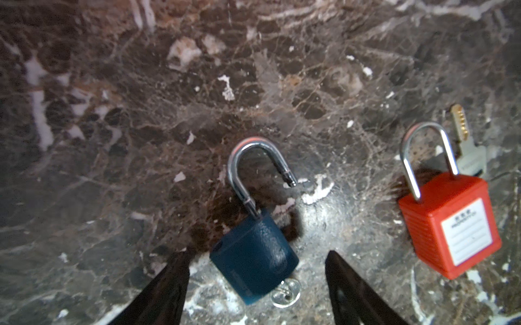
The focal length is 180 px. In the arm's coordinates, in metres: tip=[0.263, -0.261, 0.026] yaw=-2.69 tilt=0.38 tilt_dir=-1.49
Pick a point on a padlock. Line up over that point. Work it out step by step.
Padlock: pixel (447, 213)
Where the gripper would land: (253, 262)
Gap right in the image ≈ 0.105 m
Gap up in the image ≈ 0.020 m
Image right, in the arm's axes = (cos(yaw), sin(yaw)) = (cos(-2.69), sin(-2.69)) = (-0.900, -0.436)
Image up, in the arm's axes = (-sin(yaw), cos(yaw)) = (0.436, -0.900)
Move = gap right × image right + gap up × image up = 0.105 × (-0.900, -0.436) + 0.020 × (0.436, -0.900) = (-0.086, -0.064) m
New position = tip + move = (0.263, -0.261) + (-0.086, -0.064) = (0.177, -0.325) m
Length of the move = √((-0.086)² + (-0.064)²) = 0.107 m
Lined up to begin with (within 0.02 m)? 0.107 ≥ 0.02, so no
